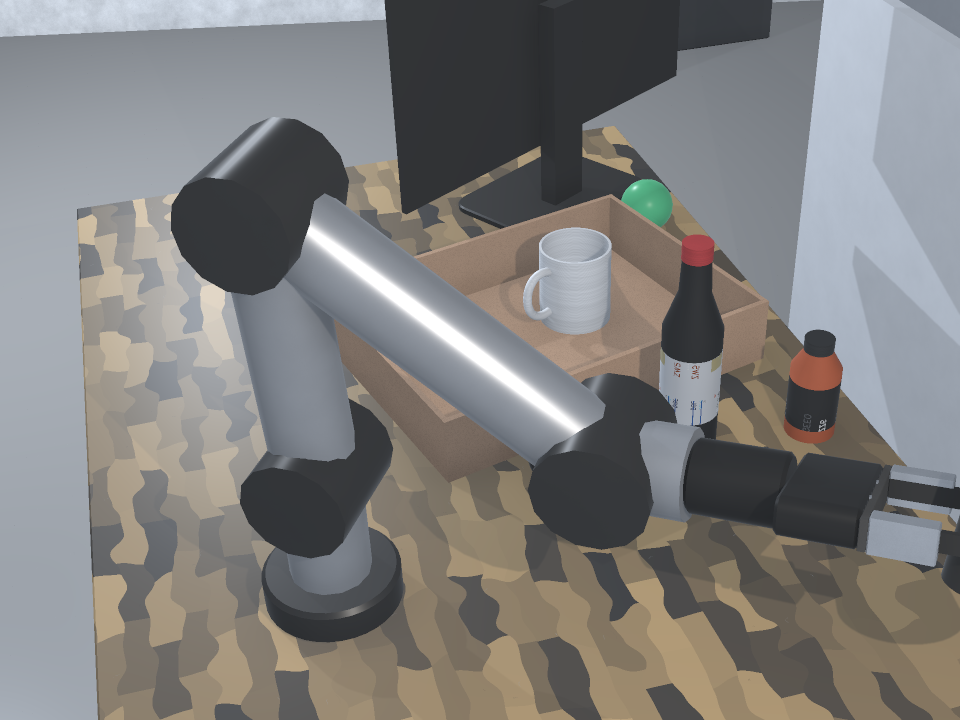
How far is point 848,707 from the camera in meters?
1.071

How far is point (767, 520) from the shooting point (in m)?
0.969

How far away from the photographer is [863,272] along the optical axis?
2019mm

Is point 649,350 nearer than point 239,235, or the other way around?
point 239,235

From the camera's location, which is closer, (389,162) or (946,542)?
(946,542)

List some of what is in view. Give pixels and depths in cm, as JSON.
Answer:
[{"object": "bottle", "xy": [813, 389], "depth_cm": 131.4}, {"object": "ball", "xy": [649, 200], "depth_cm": 168.0}]

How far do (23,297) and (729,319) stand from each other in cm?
203.5

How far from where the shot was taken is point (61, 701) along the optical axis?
200.8 cm

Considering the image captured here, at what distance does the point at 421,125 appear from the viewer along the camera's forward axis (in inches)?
61.53

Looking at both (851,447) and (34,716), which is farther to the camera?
(34,716)

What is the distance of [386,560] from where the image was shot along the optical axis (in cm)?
118.3

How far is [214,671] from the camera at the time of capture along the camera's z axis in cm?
113.0

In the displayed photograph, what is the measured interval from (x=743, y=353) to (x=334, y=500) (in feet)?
1.908

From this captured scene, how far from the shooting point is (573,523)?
40.00 inches

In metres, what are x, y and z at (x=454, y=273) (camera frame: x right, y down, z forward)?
(-0.030, -0.103, 1.581)

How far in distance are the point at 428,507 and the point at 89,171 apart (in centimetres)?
250.2

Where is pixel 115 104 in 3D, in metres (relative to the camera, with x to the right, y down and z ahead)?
(-1.059, -0.743, 3.863)

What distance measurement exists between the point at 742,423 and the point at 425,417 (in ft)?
1.093
